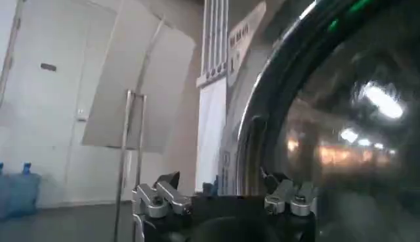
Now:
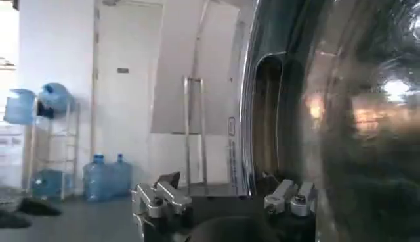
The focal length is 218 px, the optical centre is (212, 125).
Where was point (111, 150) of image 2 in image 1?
[16, 158]
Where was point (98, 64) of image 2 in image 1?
[14, 54]
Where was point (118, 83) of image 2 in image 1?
[39, 79]
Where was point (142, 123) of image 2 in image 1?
[63, 129]
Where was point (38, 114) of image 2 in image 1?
out of view
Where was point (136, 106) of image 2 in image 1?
[58, 109]
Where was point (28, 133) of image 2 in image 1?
out of view
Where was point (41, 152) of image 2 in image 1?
out of view
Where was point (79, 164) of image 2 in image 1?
out of view
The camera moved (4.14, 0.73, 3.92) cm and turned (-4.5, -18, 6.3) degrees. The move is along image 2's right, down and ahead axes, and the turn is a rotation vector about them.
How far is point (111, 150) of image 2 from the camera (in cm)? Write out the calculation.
Same point in image 1: (16, 158)
Lens distortion: small
With the camera's turn undone = (16, 158) rotated by (4.5, 18, -6.3) degrees = (119, 150)
Parallax in x = 119 - 111 = 8 px, too small to triangulate
Depth by eye ~ 209.9 cm
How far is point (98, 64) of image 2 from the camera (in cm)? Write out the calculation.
Same point in image 1: (14, 54)
Lens distortion: small
With the camera's turn undone = (14, 54) rotated by (4.5, 18, -6.3) degrees = (105, 66)
Parallax in x = 105 - 98 = 7 px, too small to triangulate
Depth by eye ~ 215.0 cm
